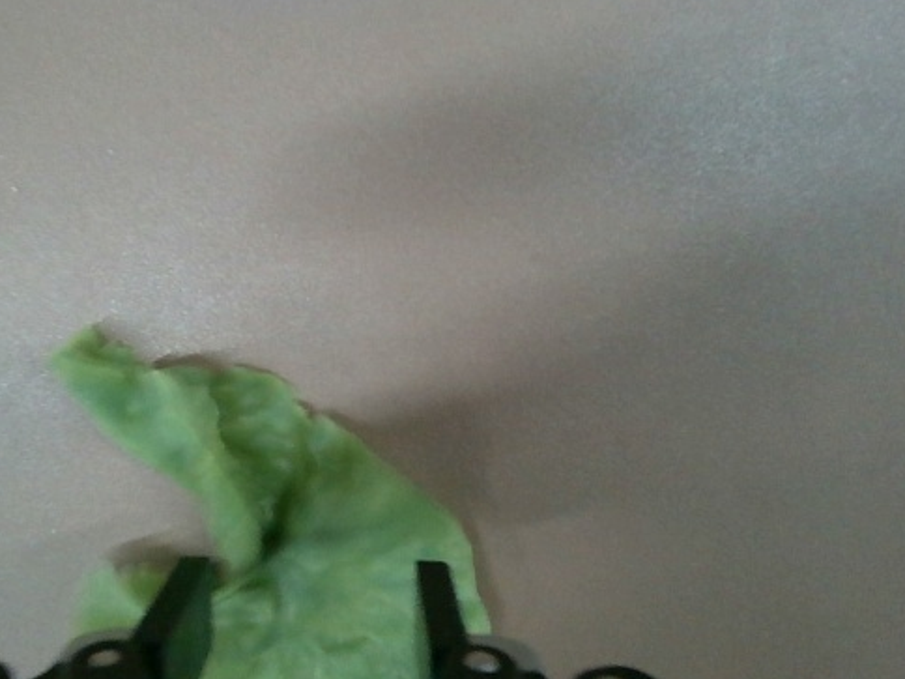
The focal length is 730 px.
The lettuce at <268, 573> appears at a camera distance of 0.208 m.
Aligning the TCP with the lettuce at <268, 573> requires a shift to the left.
